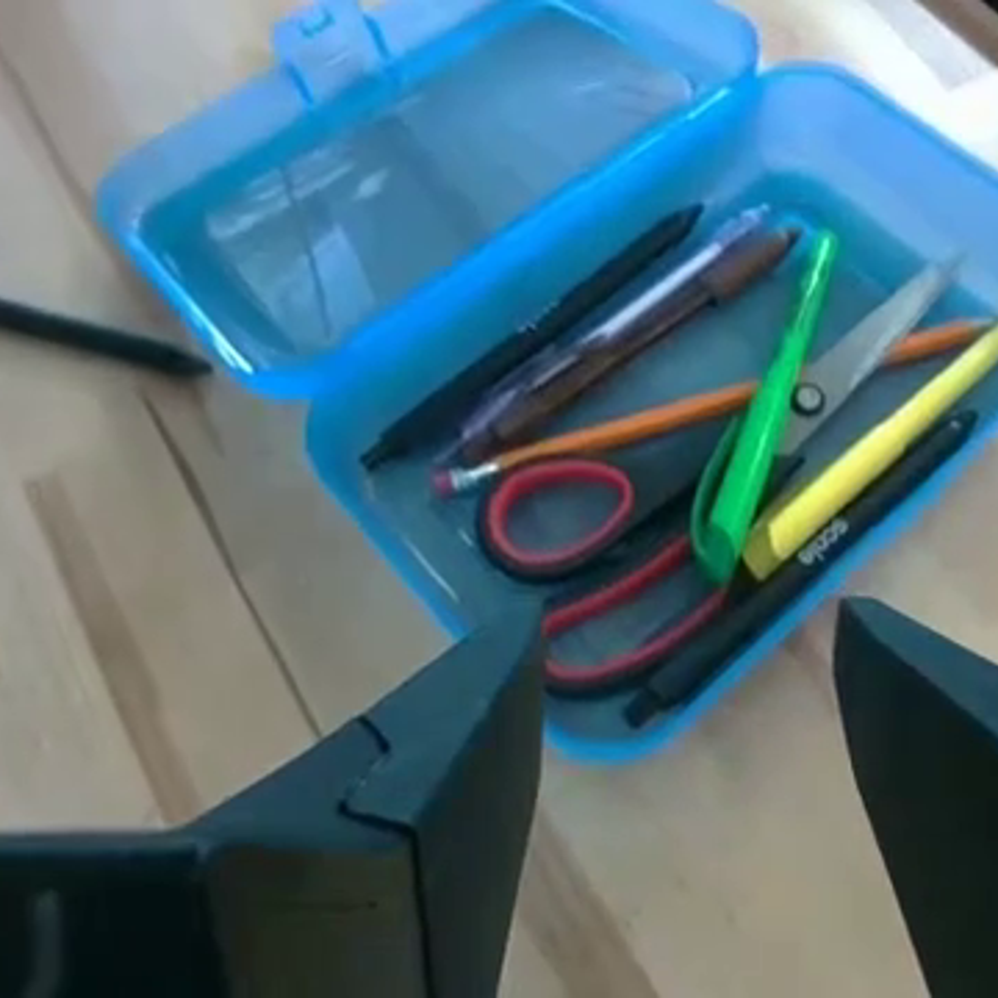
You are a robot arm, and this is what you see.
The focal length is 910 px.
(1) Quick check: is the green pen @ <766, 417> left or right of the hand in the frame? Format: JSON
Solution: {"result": "right"}
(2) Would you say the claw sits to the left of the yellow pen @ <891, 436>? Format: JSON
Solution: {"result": true}
